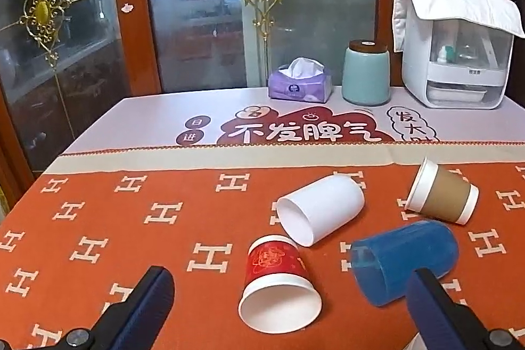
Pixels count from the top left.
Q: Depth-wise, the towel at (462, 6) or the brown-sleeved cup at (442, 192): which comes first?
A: The brown-sleeved cup
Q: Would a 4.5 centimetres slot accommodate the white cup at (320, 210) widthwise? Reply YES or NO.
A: NO
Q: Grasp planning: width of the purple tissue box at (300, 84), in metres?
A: 0.149 metres
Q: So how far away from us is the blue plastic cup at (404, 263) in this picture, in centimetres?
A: 28.9 centimetres
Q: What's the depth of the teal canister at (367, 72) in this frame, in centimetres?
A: 68.9 centimetres
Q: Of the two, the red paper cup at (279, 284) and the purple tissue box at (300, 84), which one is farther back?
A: The purple tissue box
